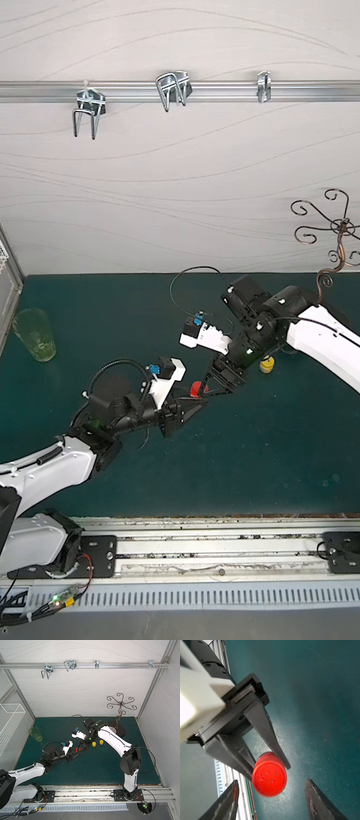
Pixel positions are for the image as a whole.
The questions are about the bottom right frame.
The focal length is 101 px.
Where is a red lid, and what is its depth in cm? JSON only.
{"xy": [269, 778], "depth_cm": 8.8}
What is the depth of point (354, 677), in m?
0.249
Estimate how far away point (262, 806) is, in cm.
30.8
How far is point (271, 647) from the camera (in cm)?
36.1
